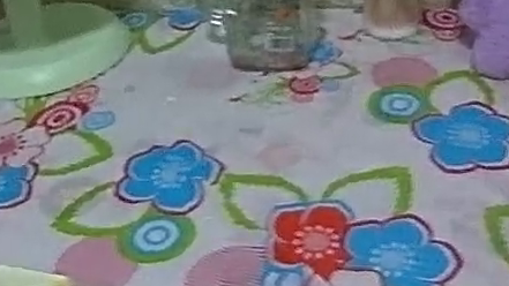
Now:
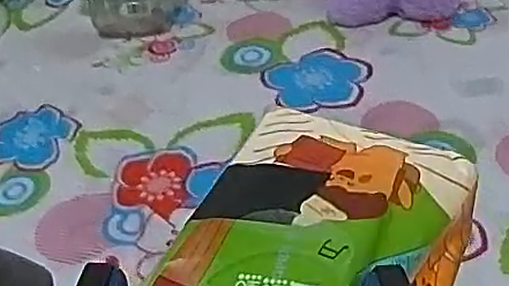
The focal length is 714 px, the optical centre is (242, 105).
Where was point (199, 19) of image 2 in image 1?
[340, 57]
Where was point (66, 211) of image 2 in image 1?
[217, 264]
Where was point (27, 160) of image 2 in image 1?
[167, 201]
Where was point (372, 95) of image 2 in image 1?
out of view
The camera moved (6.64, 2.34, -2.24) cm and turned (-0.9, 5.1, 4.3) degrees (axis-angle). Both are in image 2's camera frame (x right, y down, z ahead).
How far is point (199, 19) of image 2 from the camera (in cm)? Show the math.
Match in image 1: (340, 57)
Lens distortion: small
Without the rotation = (340, 57) rotated by (0.9, -5.1, -4.3) degrees = (272, 41)
Disparity in x = 272 - 199 = 73 px
Pixels from centre = 272 - 242 = 30 px
Depth = (focal length * move right - pixels from centre * move ahead) / disparity = (714 * 6.64 - 30 * (-2.24)) / 73 = (4740.96 - (-67.2)) / 73 = 4808.16 / 73 = 65.9 cm
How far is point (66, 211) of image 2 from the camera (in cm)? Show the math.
Match in image 1: (217, 264)
Lens distortion: too large to triangulate
Estimated depth ~ 44.4 cm
